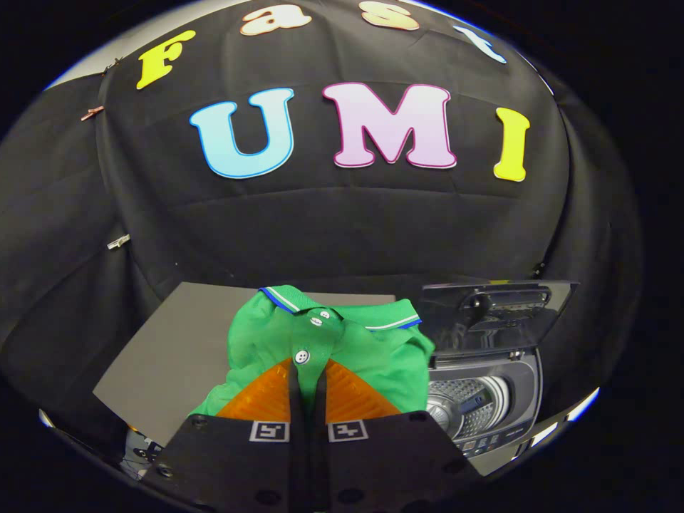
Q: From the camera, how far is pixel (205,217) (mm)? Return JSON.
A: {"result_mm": 690}
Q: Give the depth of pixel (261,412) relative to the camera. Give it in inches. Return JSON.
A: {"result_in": 2.8}
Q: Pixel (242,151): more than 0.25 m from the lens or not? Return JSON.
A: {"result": true}
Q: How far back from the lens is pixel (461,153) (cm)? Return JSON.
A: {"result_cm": 58.4}
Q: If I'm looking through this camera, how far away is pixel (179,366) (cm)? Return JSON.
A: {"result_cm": 22.5}
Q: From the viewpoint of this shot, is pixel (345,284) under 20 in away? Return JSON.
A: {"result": false}
